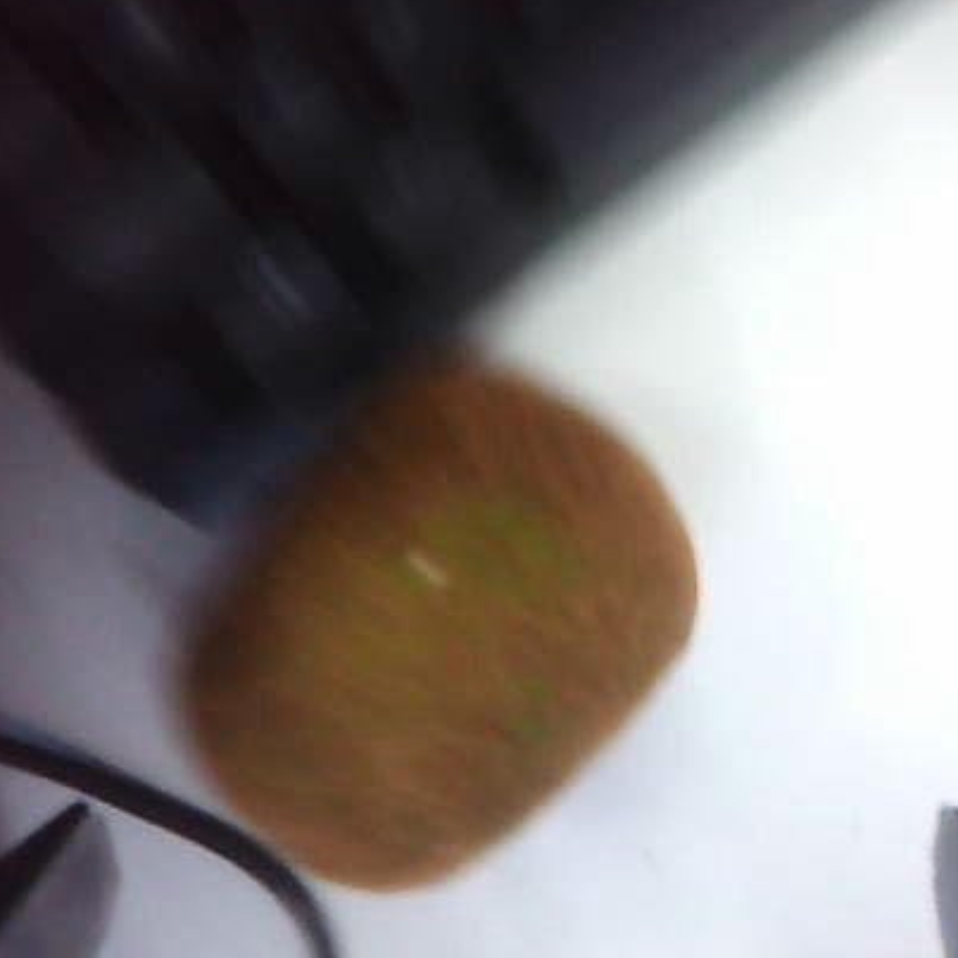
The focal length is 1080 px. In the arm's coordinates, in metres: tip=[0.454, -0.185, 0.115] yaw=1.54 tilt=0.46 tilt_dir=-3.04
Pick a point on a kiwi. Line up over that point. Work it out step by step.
Kiwi: at (445, 614)
Going straight down, the gripper lands at: (560, 693)
Offset right in the image: about -0.013 m
Offset up in the image: about 0.011 m
Image right, in the arm's axes = (cos(yaw), sin(yaw)) = (cos(1.54), sin(1.54)) = (0.031, 1.000)
Image up, in the arm's axes = (-sin(yaw), cos(yaw)) = (-1.000, 0.031)
Move = offset right * image right + offset up * image up = -0.013 * (0.031, 1.000) + 0.011 * (-1.000, 0.031) = (-0.011, -0.013) m
Target = tip + move = (0.454, -0.185) + (-0.011, -0.013) = (0.443, -0.198) m
Length of the move = sqrt((-0.011)^2 + (-0.013)^2) = 0.017 m
Lined up to begin with (within 0.02 m)? 0.017 < 0.02, so yes
